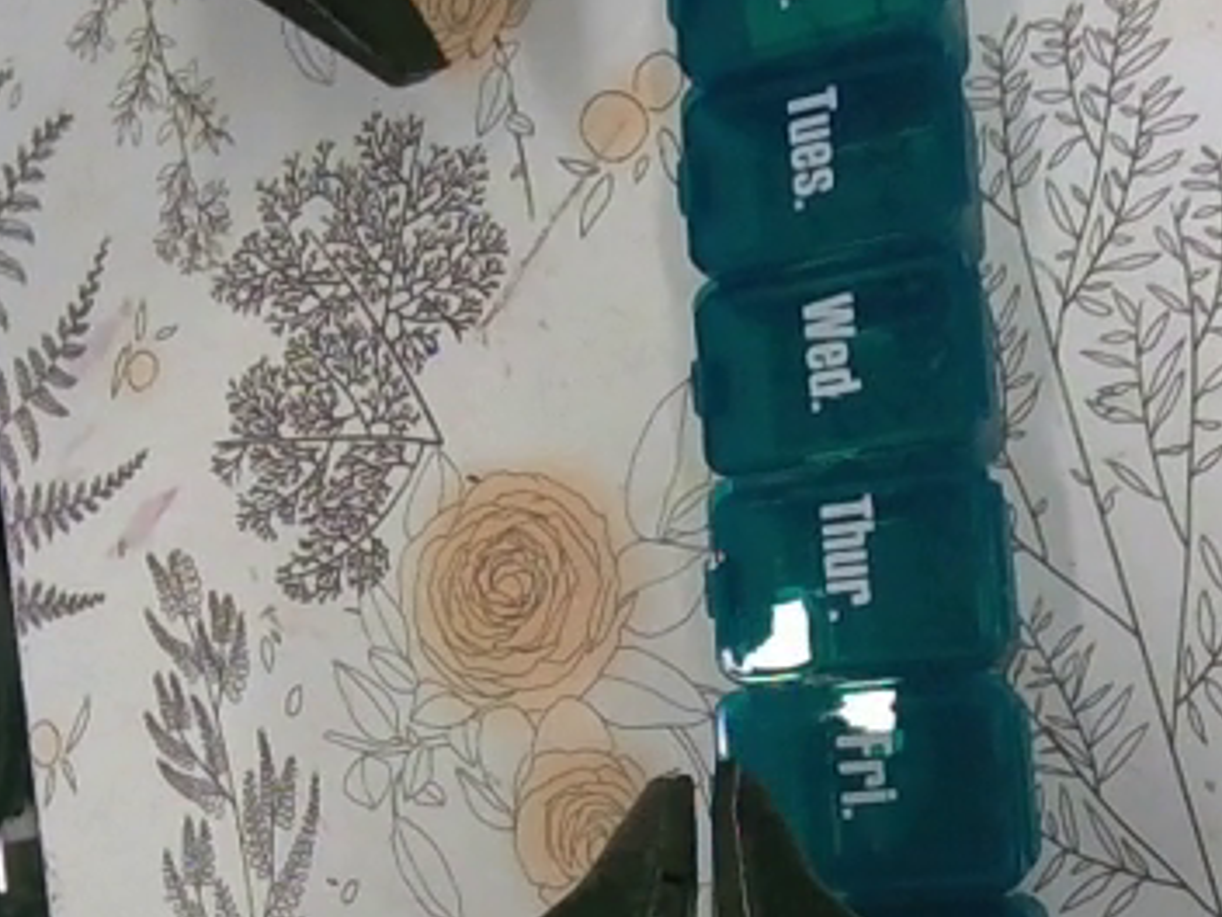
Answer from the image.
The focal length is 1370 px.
the teal pill organiser at (873, 567) aperture needed: 2.7 centimetres.
depth reading for the teal pill organiser at (873, 567): 17.8 centimetres.
the teal pill organiser at (873, 567) overall length: 4.0 centimetres.
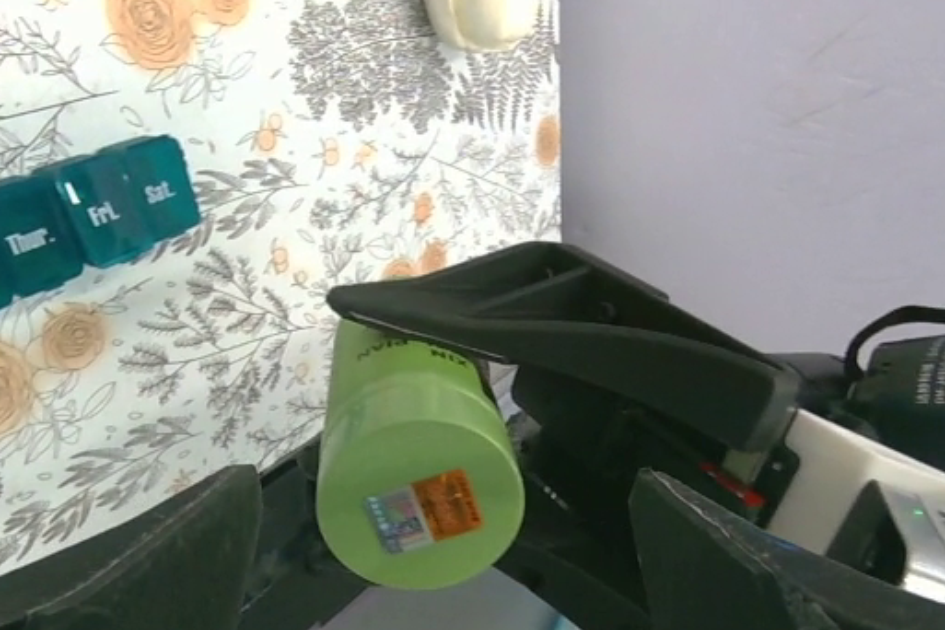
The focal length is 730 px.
the green bottle at (419, 498) aperture needed: 4.6 centimetres.
depth reading for the green bottle at (419, 498): 16.9 centimetres.
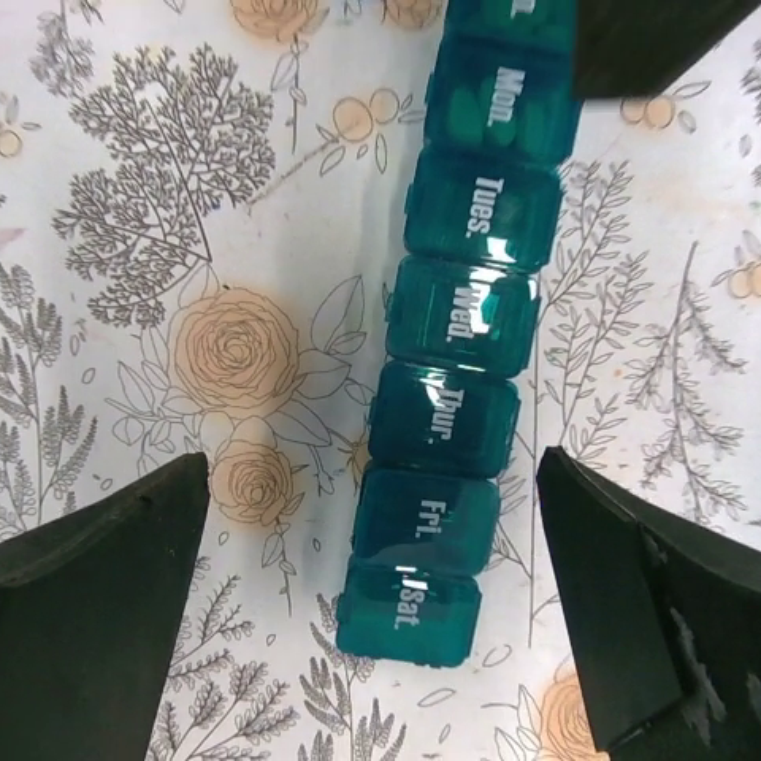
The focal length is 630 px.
depth reading for the teal pill organiser at (476, 210): 16.4 centimetres.
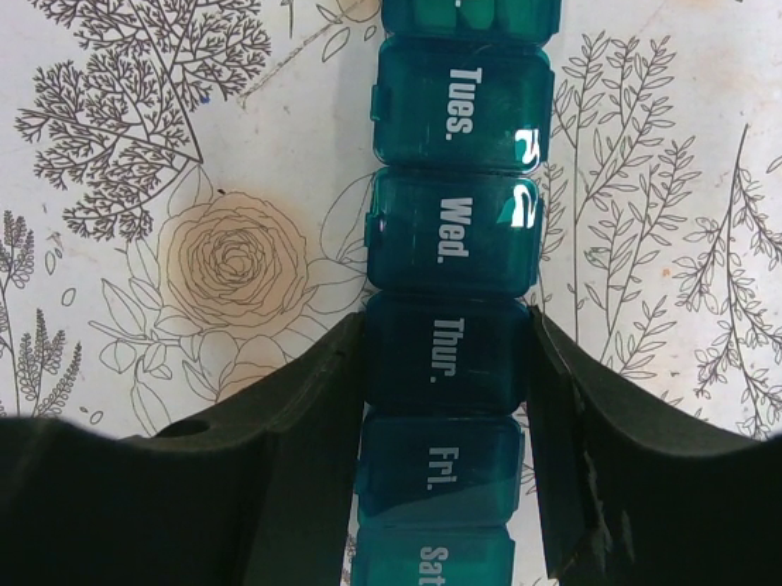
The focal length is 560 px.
depth reading for the teal pill organiser at (456, 105): 12.3 centimetres.
